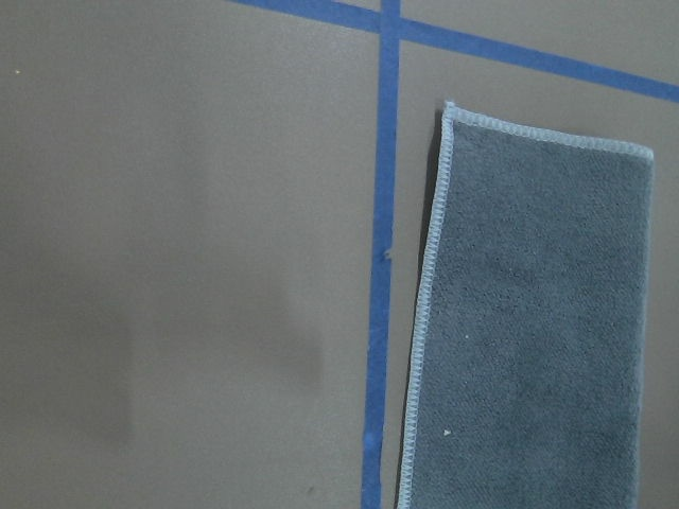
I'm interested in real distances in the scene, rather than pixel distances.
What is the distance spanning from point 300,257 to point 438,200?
0.07 meters

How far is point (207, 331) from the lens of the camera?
0.20m

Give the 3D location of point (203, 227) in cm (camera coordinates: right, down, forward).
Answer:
(-5.4, -1.1, 19.4)

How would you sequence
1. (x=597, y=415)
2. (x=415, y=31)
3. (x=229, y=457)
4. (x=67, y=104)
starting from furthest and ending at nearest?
(x=597, y=415) > (x=415, y=31) > (x=229, y=457) > (x=67, y=104)

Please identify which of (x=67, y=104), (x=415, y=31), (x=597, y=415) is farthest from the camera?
(x=597, y=415)

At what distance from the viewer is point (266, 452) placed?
0.667 ft

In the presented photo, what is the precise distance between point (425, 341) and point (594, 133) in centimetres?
15.1

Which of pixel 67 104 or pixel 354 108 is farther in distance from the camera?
pixel 354 108

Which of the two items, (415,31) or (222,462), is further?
(415,31)

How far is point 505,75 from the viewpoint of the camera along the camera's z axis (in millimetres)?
244

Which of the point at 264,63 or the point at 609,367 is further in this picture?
the point at 609,367

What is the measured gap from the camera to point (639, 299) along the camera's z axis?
0.871ft

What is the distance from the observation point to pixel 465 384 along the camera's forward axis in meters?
0.23

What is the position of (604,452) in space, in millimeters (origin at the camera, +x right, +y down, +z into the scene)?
(135, 100, 250)

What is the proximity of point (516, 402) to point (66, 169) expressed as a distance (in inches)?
8.64

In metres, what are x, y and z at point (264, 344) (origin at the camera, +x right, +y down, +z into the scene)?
(-0.031, 0.036, 0.203)

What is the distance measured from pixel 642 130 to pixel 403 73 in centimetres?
15.6

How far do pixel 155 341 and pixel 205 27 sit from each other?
0.12 metres

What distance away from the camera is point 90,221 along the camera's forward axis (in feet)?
0.59

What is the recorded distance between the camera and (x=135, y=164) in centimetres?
18.5

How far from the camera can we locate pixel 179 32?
191 millimetres

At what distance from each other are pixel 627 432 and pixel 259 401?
0.630ft

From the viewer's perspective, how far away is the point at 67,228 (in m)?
0.18
